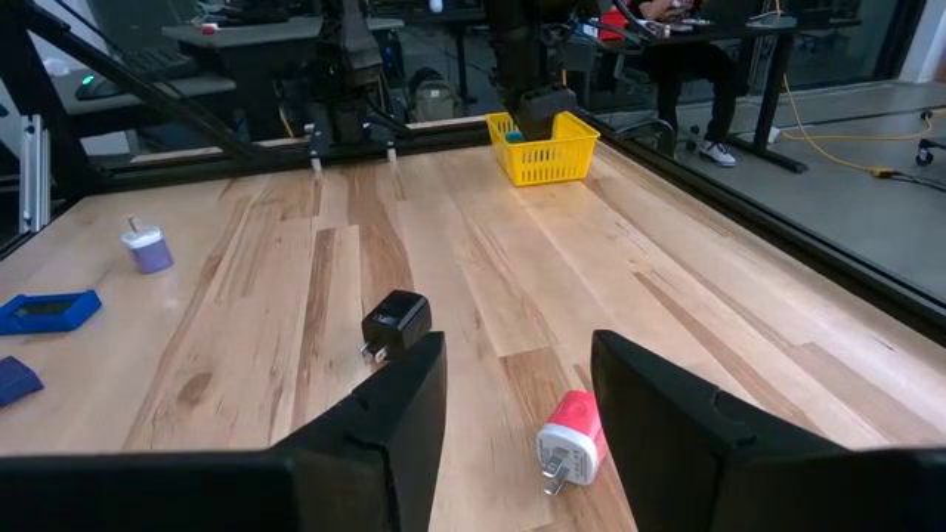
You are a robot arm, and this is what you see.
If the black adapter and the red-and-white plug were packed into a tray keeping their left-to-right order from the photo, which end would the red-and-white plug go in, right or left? Right.
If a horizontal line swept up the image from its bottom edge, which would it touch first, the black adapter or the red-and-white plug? The red-and-white plug.
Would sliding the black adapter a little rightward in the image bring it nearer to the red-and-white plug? Yes.
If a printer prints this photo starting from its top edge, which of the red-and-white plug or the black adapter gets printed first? The black adapter.
